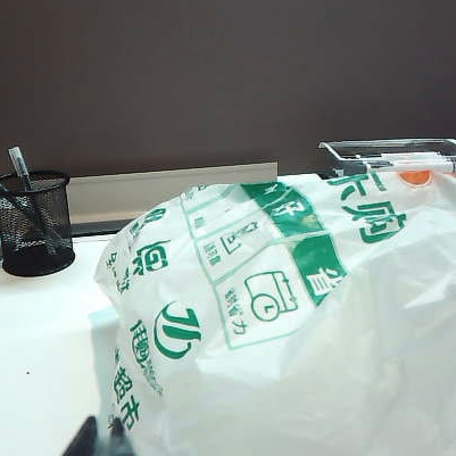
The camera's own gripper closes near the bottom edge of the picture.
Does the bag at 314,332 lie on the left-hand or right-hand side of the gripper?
right

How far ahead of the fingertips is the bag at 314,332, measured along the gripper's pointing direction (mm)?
92

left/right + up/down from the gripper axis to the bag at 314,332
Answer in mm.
right 71, down 52

